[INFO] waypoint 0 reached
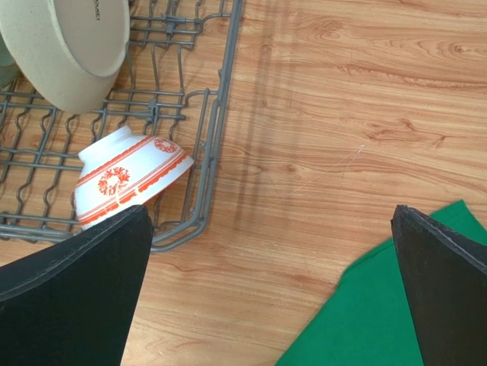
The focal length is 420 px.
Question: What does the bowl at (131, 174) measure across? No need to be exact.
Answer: 9 cm

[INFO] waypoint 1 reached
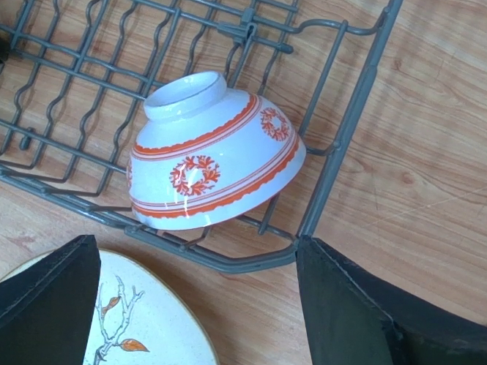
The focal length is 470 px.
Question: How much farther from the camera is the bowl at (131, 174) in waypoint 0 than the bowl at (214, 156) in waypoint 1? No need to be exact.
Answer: 8 cm

